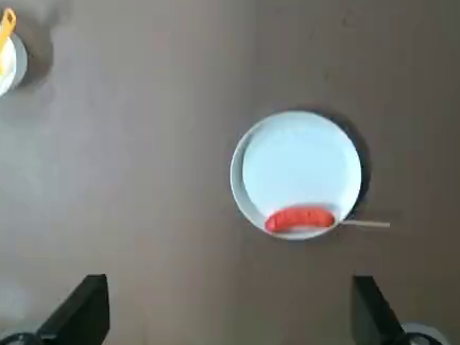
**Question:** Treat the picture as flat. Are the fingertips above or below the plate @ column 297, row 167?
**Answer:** In the picture, the fingertips are below the plate @ column 297, row 167.

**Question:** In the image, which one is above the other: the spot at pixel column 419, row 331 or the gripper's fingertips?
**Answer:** In the image, the gripper's fingertips are above the spot at pixel column 419, row 331.

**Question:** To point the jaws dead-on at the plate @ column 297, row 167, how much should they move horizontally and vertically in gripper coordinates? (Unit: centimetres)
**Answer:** The gripper should go 6.8 cm right and 4.1 cm down.

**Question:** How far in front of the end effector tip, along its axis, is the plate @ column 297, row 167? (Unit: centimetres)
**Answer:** Still 43.4 cm.

